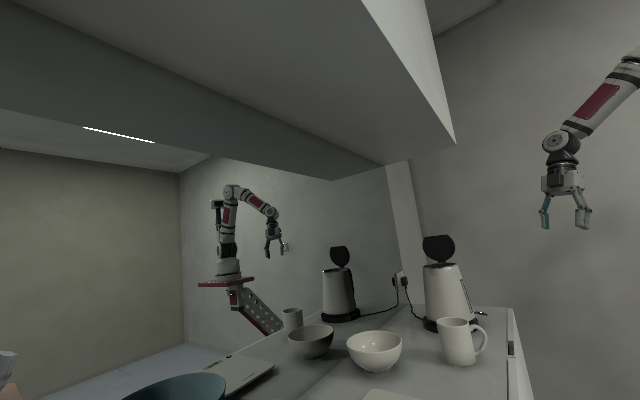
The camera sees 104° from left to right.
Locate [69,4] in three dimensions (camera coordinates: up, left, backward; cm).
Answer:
(26.9, 34.4, -34.8)

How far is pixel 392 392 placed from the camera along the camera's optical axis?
536 mm

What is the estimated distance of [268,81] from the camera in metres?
0.559

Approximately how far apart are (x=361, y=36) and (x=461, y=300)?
2.777 feet

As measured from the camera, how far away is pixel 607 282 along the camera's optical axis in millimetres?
1299

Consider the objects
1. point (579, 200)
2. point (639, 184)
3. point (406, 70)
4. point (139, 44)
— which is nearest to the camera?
point (139, 44)

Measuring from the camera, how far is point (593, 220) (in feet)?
4.404

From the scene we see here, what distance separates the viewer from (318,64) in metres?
0.525

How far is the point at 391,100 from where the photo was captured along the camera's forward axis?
70.3 cm

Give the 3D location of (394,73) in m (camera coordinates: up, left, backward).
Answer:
(0.293, -0.173, -0.586)

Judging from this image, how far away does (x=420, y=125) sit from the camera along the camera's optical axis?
2.936 ft

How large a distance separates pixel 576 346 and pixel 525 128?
1.237 metres

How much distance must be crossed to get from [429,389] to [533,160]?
154.1cm

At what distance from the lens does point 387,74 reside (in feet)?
1.923

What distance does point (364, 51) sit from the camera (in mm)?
505

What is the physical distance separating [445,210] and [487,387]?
137.1 centimetres

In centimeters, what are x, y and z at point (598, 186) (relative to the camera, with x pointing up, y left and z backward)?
(7.2, -147.5, -133.9)

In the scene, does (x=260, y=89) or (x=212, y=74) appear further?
(x=260, y=89)

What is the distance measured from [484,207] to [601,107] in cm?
103.0

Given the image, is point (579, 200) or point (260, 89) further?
point (579, 200)

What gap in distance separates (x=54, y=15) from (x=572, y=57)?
216.9 cm

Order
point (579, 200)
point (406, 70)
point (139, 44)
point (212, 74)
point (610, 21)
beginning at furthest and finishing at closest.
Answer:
point (610, 21) > point (579, 200) > point (406, 70) > point (212, 74) > point (139, 44)

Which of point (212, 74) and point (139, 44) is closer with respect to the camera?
point (139, 44)
